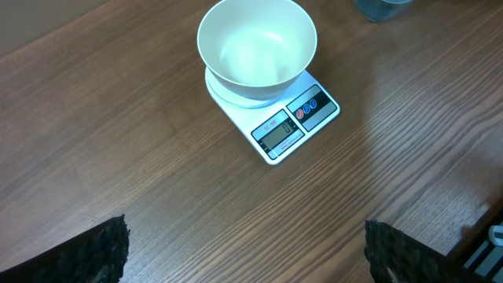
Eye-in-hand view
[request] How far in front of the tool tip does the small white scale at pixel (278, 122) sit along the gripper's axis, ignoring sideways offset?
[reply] 0.299 m
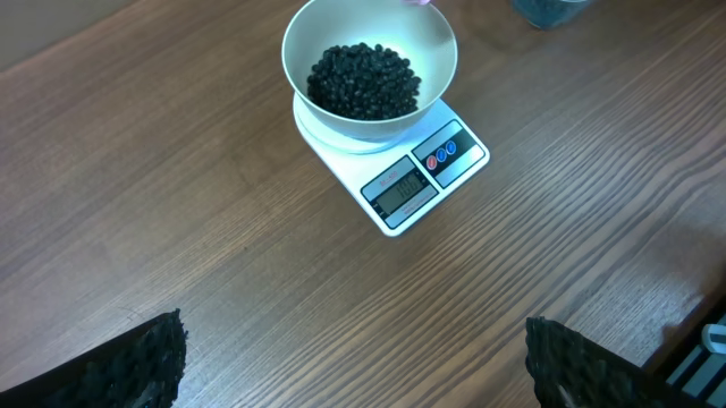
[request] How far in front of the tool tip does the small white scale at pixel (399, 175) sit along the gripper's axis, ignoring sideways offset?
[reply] 0.297 m
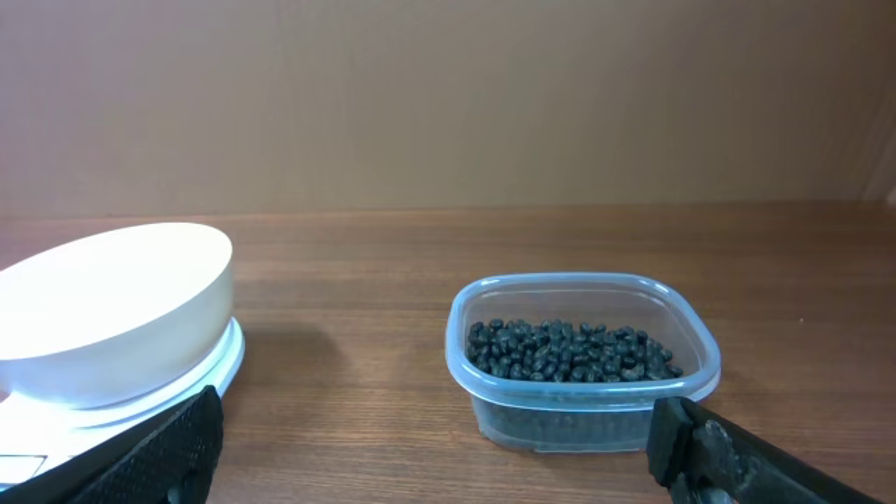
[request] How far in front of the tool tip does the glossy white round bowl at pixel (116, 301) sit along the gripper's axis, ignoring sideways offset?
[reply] 0.248 m
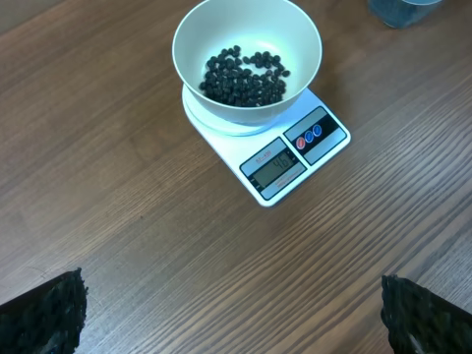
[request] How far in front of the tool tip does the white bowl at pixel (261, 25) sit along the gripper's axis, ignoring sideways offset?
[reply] 0.384 m
